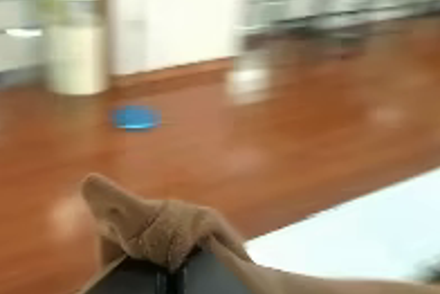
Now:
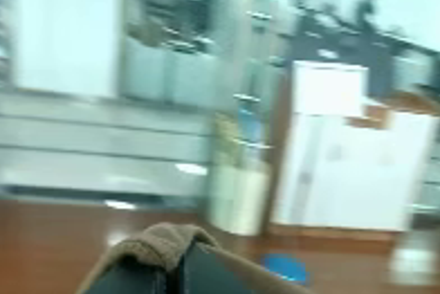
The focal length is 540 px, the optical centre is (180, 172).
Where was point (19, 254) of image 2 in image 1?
out of view
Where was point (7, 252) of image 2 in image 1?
out of view
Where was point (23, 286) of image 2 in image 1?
out of view
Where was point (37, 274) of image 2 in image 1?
out of view
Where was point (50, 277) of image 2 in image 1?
out of view
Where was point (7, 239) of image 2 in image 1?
out of view
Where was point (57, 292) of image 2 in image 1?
out of view
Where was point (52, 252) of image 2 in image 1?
out of view
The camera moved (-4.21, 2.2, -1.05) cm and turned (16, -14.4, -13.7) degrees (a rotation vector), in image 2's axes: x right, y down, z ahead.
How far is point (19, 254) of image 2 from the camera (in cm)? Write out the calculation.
In image 1: out of view, so can't triangulate
Depth ~ 128.4 cm
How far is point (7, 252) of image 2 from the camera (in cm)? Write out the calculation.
In image 1: out of view, so can't triangulate
Depth ~ 128.9 cm
